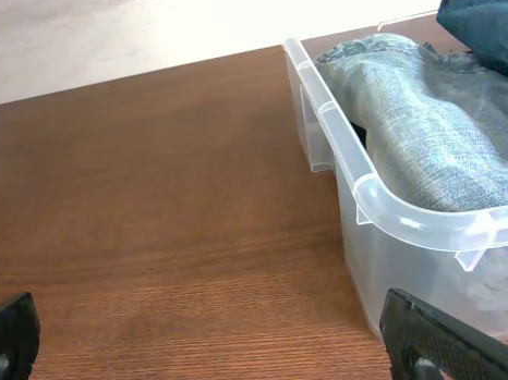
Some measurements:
(1) left or right of the gripper, the light jeans at (439, 130)?
Solution: right
(2) Moving forward 70mm along where it's aimed, does the hand stay short of the light jeans at (439, 130)?
Solution: yes
(3) Up or down in my own frame, to aim at the light jeans at (439, 130)?
Solution: up
